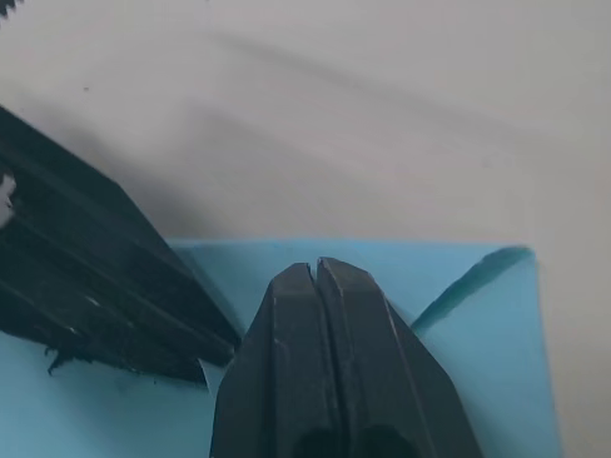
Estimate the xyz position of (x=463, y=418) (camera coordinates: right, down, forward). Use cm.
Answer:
(2.0, 2.4, 6.4)

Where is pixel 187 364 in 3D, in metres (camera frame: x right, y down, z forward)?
(-0.023, 0.026, 0.094)

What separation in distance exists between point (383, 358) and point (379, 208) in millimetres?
59

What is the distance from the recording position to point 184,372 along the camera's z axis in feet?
0.307

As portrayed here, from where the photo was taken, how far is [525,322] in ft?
0.316

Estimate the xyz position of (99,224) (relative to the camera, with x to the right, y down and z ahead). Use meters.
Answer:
(-0.041, -0.001, 0.095)

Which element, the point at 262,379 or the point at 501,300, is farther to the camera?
the point at 501,300

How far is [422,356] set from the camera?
0.232ft

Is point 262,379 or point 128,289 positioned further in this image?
point 128,289

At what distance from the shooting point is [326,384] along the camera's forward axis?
0.062m

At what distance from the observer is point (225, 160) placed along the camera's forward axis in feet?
0.457

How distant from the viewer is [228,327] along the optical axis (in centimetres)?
9.6

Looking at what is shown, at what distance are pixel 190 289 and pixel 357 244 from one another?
39 millimetres

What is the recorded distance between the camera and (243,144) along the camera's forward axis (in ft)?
0.466

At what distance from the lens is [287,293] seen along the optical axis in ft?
0.254

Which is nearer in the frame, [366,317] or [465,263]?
[366,317]

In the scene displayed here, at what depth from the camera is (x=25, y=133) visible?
0.316ft

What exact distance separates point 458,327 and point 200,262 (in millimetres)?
58
